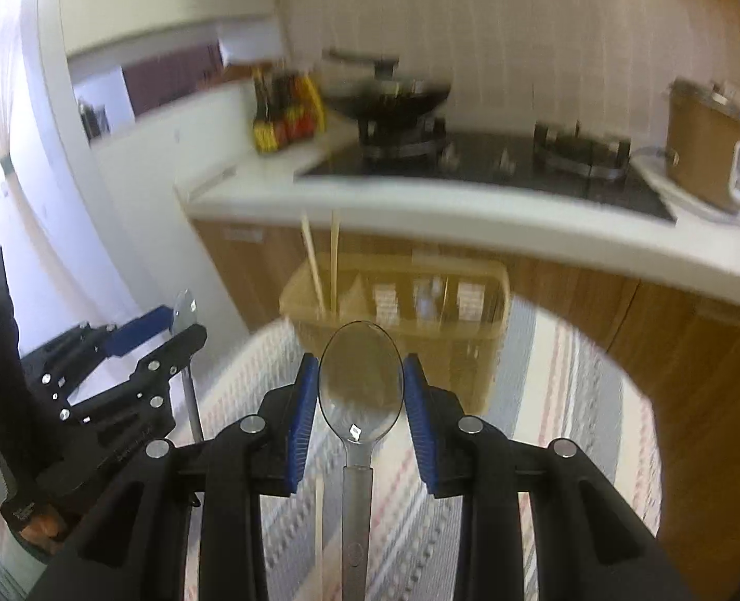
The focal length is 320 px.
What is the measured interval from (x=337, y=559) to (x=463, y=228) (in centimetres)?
42.8

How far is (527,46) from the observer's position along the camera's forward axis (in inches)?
23.01

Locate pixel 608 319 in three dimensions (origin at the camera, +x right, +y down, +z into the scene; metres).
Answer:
(0.387, 0.035, 0.414)

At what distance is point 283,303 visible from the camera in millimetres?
277

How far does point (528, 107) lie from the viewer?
710mm

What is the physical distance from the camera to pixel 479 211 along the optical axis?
40.6 centimetres

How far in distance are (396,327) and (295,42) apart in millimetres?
1145

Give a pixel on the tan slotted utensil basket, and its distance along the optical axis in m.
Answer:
(415, 308), 0.309 m

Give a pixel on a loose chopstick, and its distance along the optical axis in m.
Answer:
(318, 527), 0.250 m

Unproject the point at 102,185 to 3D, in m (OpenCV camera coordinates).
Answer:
(-0.609, -0.254, 0.503)

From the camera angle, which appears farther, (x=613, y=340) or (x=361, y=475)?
(x=613, y=340)

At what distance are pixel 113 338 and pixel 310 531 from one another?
0.244 meters

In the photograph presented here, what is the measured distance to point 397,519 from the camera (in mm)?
247

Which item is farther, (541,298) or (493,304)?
(541,298)

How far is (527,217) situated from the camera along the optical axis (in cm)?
38.0

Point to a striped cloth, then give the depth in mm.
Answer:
(561, 417), 279 mm

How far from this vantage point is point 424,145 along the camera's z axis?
0.635m

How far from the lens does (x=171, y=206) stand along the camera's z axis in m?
0.698

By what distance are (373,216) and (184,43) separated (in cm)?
102.8

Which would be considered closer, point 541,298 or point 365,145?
point 541,298
